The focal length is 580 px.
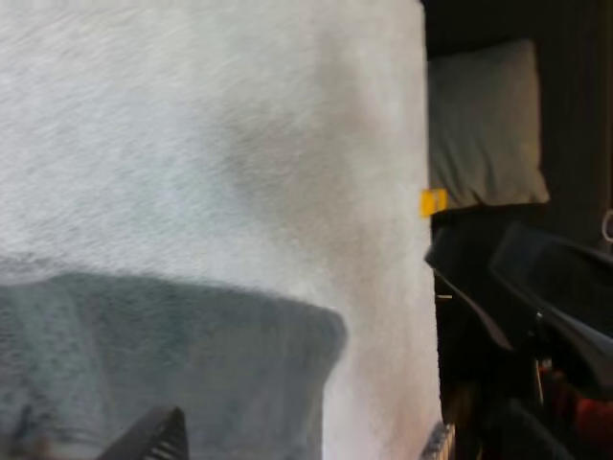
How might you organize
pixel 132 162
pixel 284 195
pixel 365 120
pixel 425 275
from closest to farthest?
pixel 132 162, pixel 284 195, pixel 365 120, pixel 425 275

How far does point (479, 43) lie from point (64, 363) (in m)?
0.97

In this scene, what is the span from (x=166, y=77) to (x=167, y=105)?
1.2 centimetres

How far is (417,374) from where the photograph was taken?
0.60 m

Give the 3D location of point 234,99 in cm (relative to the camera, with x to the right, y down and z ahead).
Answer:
(-4.3, -7.2, 29.8)

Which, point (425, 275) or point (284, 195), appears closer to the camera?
point (284, 195)

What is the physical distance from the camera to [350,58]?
0.43m

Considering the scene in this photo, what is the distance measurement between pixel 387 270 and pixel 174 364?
0.923ft

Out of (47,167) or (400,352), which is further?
(400,352)

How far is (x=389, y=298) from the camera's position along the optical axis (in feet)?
1.71

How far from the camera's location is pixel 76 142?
0.21 m

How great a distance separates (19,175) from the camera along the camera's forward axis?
0.629 ft

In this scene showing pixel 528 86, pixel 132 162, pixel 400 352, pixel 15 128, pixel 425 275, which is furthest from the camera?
pixel 528 86

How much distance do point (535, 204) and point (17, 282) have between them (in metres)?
1.00

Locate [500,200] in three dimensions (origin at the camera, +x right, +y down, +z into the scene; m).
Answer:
(0.338, -0.074, 1.088)

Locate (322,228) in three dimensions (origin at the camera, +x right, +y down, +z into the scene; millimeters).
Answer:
(3, -8, 394)

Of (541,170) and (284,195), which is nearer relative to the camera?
(284,195)

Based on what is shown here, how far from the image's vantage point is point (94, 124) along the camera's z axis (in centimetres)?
21.8

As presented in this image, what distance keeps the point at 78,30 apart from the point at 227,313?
0.487ft

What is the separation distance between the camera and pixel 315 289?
1.270 feet

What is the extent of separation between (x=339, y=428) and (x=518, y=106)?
0.77m

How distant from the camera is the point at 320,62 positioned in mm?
384

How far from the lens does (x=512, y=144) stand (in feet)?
3.44
